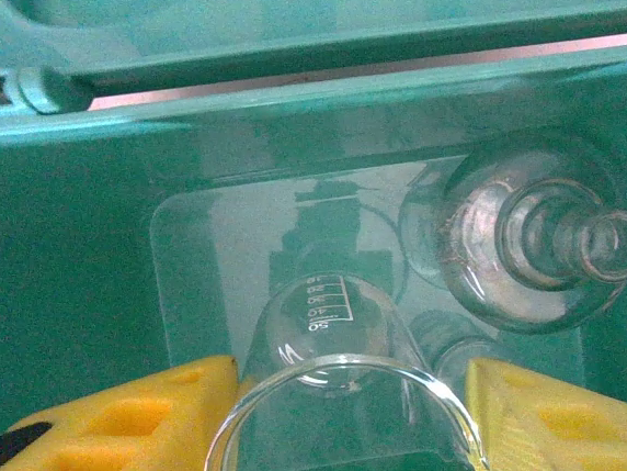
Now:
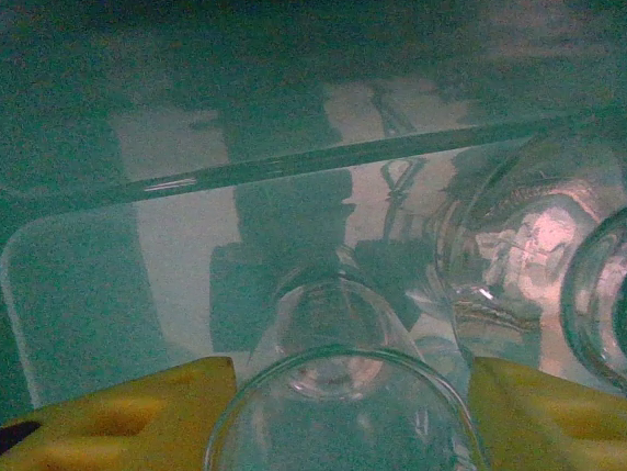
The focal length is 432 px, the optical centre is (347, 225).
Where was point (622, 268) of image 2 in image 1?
[517, 211]
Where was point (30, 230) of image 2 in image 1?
[163, 202]
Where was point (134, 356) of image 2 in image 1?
[222, 289]
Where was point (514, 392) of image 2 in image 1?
on the gripper
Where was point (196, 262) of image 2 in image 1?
[266, 227]
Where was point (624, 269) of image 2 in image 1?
[518, 212]
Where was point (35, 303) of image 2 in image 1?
[162, 250]
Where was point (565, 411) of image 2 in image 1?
on the gripper
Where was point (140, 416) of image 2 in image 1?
on the gripper
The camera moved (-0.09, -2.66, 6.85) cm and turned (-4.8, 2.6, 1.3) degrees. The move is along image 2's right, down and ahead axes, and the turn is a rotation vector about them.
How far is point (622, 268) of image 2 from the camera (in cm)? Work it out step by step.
Same point in image 1: (517, 211)
Lens distortion: small
Corrected for the turn = (517, 211) rotated by (4.8, -2.6, -1.3) degrees = (495, 172)
Shift in x = 495 − 622 = -127 px
Pixels from centre = 495 − 347 = 148 px
Depth = (focal length × move right − pixels from centre × move ahead) ÷ shift = (432 × (-0.09) − 148 × 6.85) ÷ (-127) = (-38.88 − 1013.8) ÷ (-127) = -1052.68 ÷ (-127) = 8.3 cm
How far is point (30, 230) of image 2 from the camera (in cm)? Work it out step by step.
Same point in image 1: (163, 202)
Lens distortion: small
Corrected for the turn = (163, 202) rotated by (4.8, -2.6, -1.3) degrees = (137, 169)
Shift in x = 137 − 30 = 107 px
Pixels from centre = 137 − 347 = -210 px
Depth = (focal length × move right − pixels from centre × move ahead) ÷ shift = (432 × (-0.09) − (-210) × 6.85) ÷ 107 = (-38.88 − (-1438.5)) ÷ 107 = 1399.62 ÷ 107 = 13.1 cm
